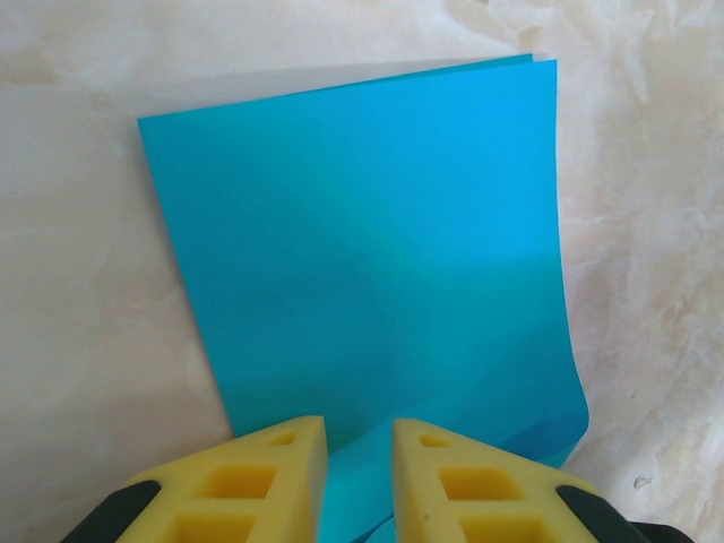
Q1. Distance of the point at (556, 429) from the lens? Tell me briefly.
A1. I'd say 5.4 in.

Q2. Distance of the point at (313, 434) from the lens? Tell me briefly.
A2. I'd say 3.2 in.

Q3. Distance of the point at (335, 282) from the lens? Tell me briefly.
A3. I'd say 3.5 in.

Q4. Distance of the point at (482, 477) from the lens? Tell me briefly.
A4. I'd say 2.8 in.

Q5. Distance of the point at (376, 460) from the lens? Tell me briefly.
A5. I'd say 4.1 in.

